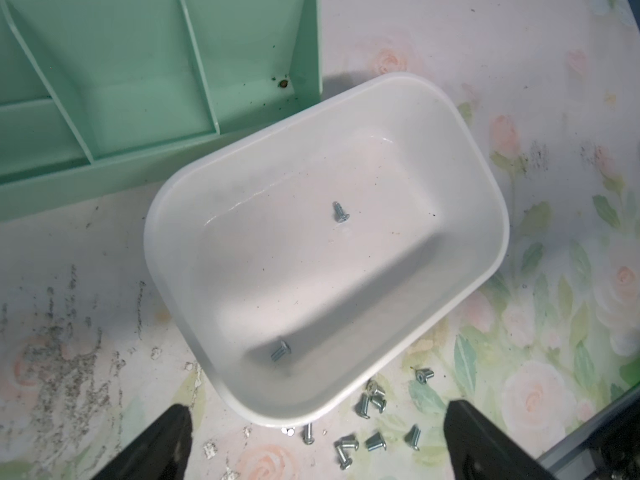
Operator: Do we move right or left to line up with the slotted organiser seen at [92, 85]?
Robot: left
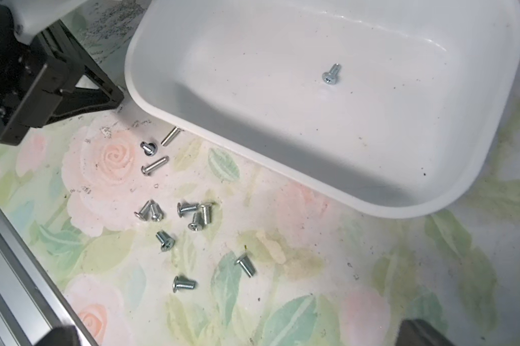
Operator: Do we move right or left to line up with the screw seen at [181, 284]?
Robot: left
